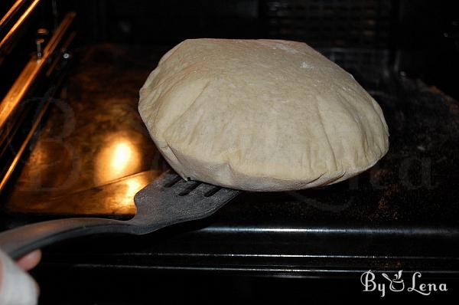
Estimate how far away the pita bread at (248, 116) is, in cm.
43.9
